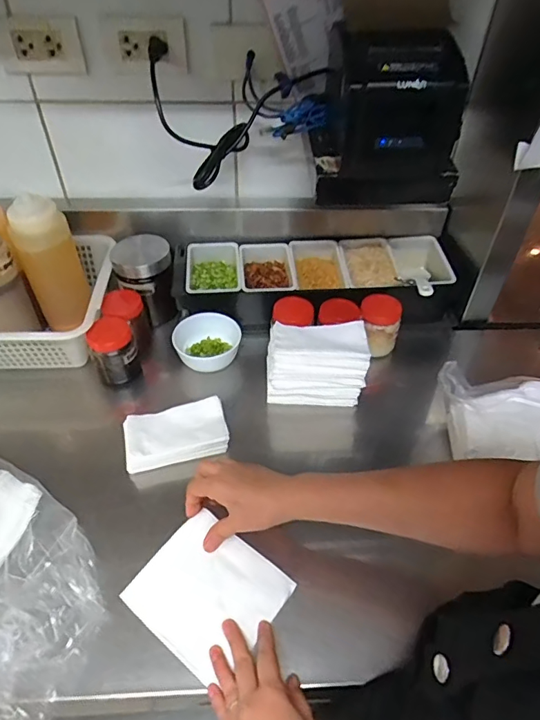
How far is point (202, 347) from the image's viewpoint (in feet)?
2.495

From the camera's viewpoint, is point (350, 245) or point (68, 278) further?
point (350, 245)

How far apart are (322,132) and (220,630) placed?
0.644 meters

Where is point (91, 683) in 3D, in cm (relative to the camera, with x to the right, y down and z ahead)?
(-17.4, 31.4, 46.1)

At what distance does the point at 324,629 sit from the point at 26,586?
32.2 cm

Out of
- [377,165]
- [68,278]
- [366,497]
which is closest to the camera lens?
[366,497]

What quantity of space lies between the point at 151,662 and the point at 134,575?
90 mm

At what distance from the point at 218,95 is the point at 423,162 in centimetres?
32.9

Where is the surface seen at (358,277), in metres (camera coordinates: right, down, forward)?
(0.149, -0.139, 0.796)

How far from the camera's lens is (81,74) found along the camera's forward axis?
2.243 ft

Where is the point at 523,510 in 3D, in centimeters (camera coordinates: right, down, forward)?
(21.4, 12.7, 40.0)

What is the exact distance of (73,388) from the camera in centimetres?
77.7

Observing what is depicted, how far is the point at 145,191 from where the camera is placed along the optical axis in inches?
31.91

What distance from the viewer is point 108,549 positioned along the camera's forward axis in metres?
0.541

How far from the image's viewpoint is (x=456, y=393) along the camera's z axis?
0.630 meters

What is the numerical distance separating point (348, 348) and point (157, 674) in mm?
428

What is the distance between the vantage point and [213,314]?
2.532ft

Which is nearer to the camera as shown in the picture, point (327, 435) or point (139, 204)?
point (327, 435)

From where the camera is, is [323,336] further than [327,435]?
No

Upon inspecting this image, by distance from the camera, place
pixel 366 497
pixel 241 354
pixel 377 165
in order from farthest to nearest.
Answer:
1. pixel 241 354
2. pixel 377 165
3. pixel 366 497

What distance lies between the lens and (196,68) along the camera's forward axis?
2.255 ft

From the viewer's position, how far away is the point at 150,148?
74.8 cm

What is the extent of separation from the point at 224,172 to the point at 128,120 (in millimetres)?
169
